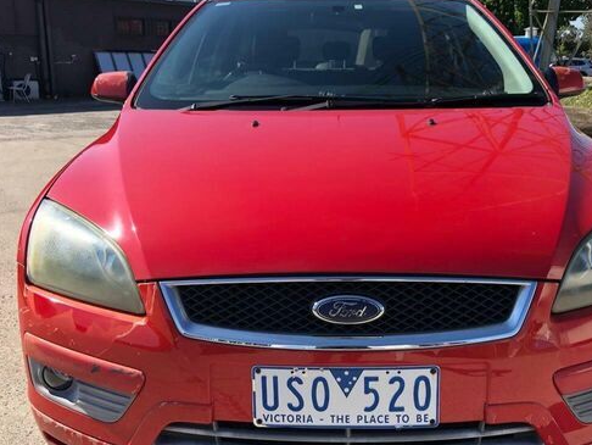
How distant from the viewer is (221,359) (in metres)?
1.49

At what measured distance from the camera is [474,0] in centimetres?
310

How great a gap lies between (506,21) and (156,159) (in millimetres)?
40355

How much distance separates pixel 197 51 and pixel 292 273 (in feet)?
5.28

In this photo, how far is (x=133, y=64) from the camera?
24759mm

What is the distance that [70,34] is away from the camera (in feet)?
75.5

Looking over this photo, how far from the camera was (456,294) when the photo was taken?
1.49 m

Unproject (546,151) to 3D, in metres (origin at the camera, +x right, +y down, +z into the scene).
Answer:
(0.75, -0.21, 1.92)

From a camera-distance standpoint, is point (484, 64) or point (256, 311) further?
point (484, 64)

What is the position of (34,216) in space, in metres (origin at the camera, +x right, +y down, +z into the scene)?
(-0.72, -0.02, 1.85)

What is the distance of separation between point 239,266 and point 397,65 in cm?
143

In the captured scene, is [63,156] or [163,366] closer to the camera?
[163,366]

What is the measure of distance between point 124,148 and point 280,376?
0.97m

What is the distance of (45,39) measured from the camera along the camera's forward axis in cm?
2224

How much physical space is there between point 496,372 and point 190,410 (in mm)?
707

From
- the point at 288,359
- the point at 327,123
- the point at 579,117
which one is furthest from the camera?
the point at 579,117

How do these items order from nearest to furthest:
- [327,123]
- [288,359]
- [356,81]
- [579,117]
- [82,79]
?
[288,359] → [327,123] → [356,81] → [579,117] → [82,79]

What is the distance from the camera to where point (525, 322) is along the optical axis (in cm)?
147

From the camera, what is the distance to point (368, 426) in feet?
4.90

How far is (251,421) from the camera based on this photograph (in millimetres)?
1503

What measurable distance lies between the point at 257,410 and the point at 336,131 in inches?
37.5

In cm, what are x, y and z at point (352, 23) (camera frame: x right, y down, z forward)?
(25, -87, 287)

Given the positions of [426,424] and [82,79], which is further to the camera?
[82,79]
